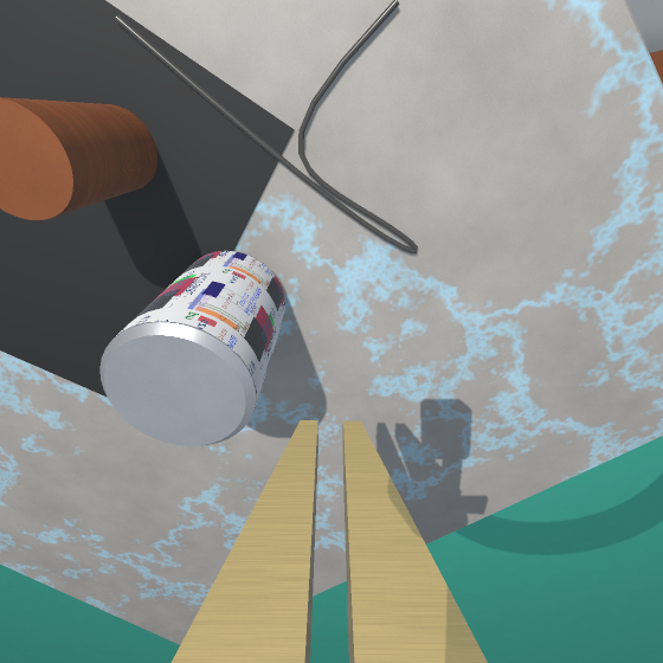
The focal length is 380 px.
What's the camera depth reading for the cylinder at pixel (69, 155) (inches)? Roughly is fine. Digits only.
6
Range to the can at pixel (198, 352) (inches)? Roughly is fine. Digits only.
6
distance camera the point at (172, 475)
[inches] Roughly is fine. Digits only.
15
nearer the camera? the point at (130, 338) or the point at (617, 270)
point at (130, 338)
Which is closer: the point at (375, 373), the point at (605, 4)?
point at (605, 4)
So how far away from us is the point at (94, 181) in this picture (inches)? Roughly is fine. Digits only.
7
